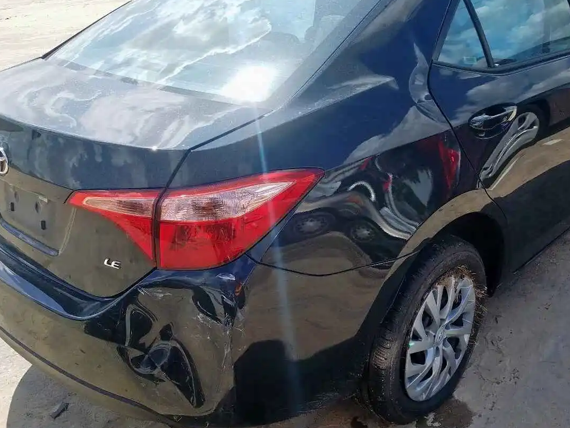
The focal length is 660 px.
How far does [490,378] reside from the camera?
2.72 meters

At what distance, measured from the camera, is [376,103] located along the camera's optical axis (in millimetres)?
2078

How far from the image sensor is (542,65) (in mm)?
2693

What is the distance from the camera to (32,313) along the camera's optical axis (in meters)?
2.12

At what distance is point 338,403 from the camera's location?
2642 millimetres

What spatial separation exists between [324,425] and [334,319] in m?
0.75

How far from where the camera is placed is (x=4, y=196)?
2.27 m

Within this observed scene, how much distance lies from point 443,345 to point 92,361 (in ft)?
4.28

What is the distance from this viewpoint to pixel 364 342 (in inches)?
83.7

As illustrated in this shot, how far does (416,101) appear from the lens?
7.10 feet

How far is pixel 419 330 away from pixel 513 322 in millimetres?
905

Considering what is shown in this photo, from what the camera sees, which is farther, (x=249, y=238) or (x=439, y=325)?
(x=439, y=325)

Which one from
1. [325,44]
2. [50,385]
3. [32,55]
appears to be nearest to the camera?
[325,44]

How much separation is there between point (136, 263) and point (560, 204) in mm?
2003

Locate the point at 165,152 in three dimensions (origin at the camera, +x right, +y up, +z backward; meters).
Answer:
(-0.32, 0.16, -1.79)

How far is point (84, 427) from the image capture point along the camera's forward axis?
263 centimetres

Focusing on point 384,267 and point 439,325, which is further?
point 439,325

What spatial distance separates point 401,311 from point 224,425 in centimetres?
70

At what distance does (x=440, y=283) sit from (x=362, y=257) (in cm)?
54

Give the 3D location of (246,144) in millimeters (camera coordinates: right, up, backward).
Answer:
(-104, 191, -1826)

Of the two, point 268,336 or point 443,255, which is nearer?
point 268,336

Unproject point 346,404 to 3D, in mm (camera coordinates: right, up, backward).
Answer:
(249, -773, -2642)

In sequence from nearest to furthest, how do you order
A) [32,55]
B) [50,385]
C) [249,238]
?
[249,238] → [50,385] → [32,55]
